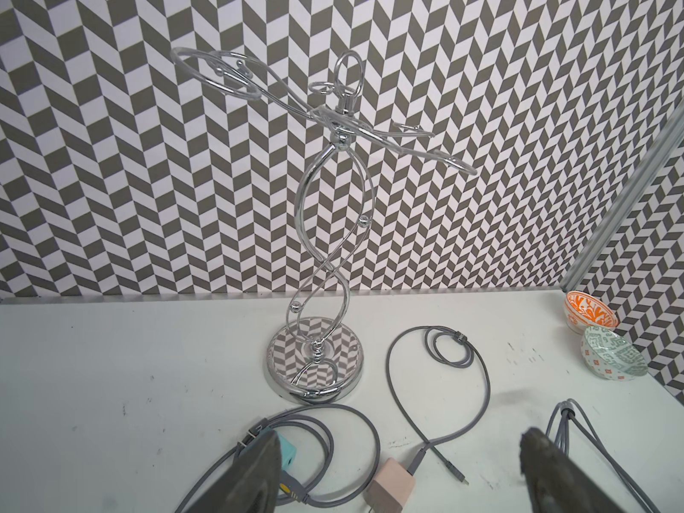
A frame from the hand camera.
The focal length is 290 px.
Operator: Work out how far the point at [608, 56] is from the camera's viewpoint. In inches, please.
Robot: ~16.9 in
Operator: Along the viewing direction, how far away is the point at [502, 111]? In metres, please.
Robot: ~0.456 m
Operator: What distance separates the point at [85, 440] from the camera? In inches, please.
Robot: ~13.9 in
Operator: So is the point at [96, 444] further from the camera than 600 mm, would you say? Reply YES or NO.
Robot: NO
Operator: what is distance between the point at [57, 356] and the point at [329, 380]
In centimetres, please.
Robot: ~34.7 cm
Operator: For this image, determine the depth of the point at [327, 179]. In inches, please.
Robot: ~18.8 in
